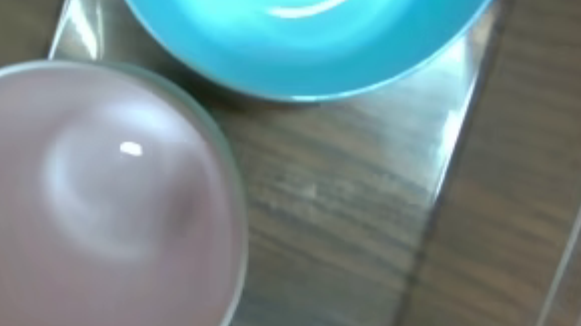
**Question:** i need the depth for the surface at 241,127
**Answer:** About 0.253 m

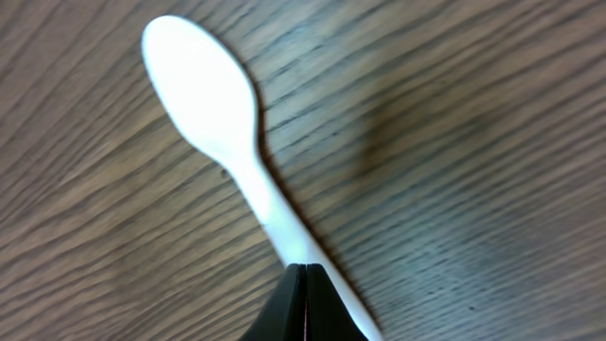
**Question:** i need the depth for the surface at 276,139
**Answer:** About 0.121 m

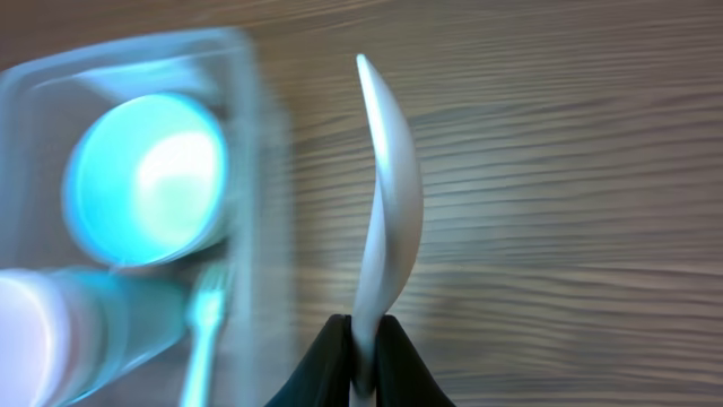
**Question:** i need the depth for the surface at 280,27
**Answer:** About 0.328 m

